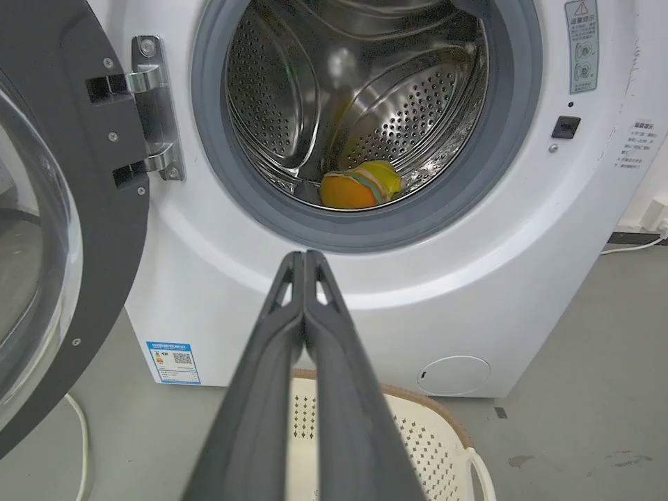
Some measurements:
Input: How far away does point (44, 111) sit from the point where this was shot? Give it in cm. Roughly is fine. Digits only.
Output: 22
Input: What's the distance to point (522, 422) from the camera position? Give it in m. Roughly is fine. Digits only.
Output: 0.61
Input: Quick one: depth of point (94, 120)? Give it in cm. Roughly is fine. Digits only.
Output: 25
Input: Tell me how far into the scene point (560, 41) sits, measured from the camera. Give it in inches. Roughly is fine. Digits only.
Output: 12
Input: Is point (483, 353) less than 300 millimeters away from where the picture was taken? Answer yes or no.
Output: No
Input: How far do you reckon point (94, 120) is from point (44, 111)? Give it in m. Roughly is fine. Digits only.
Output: 0.04
